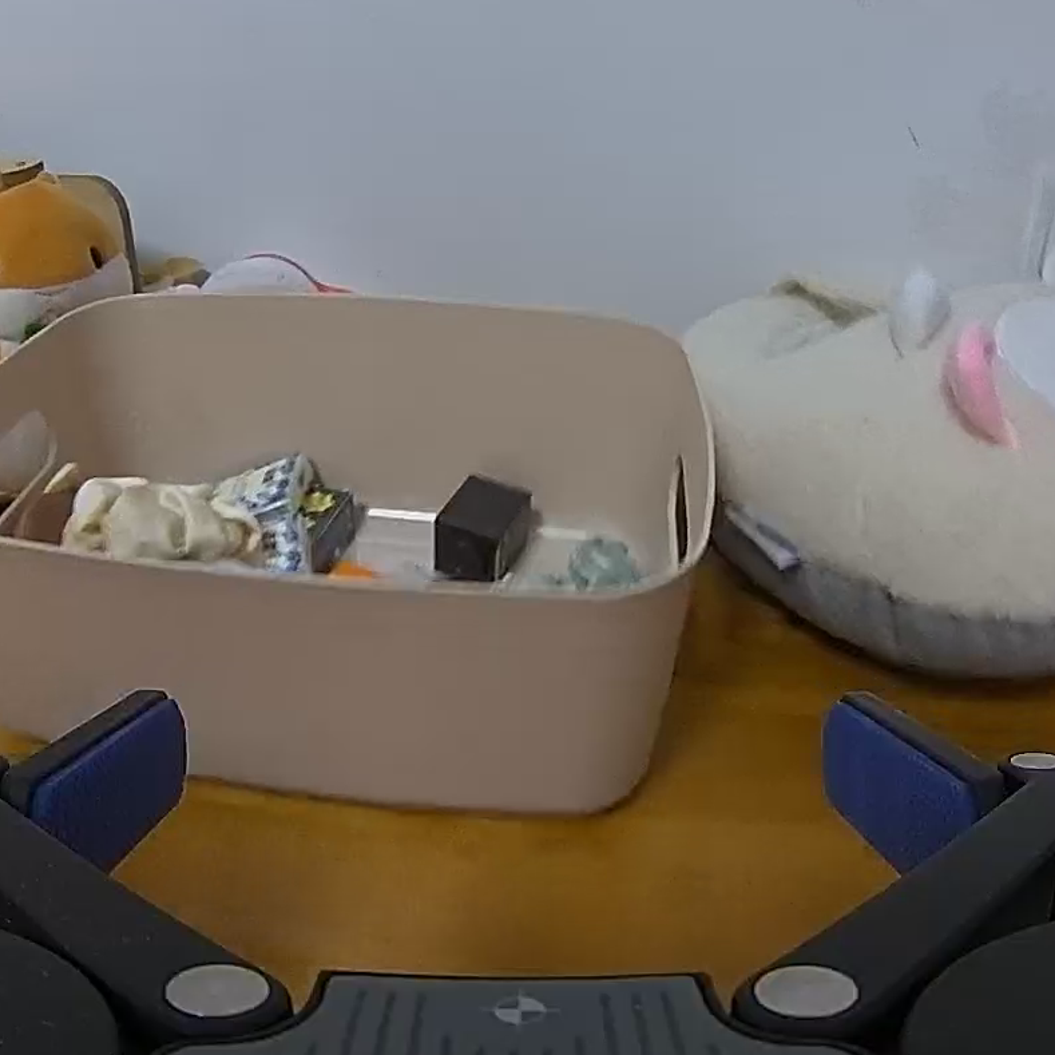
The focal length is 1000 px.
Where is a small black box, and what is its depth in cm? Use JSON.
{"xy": [480, 532], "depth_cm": 44.9}
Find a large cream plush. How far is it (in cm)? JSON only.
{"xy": [1007, 478], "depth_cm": 34.2}
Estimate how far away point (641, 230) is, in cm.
60.8
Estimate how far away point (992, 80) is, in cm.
52.4
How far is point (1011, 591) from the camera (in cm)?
33.8
